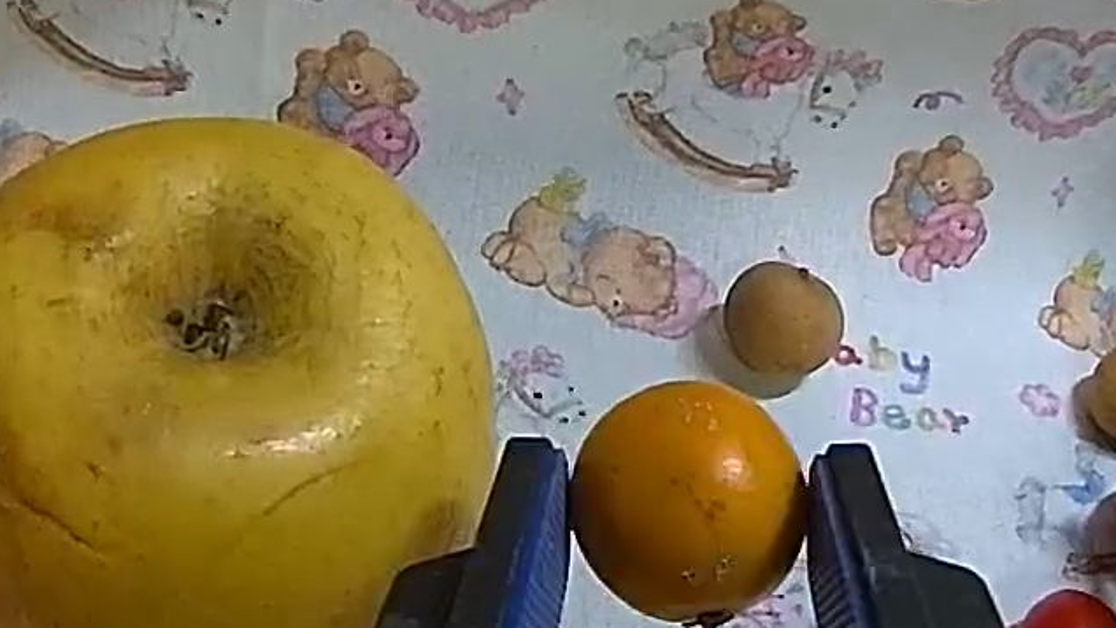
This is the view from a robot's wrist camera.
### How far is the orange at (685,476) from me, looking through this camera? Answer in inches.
4.5in

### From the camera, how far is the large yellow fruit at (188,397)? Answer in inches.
4.4in

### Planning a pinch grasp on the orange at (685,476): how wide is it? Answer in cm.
2.7cm

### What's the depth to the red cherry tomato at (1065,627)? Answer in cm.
17.6cm

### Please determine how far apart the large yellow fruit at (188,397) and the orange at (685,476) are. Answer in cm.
5.6cm

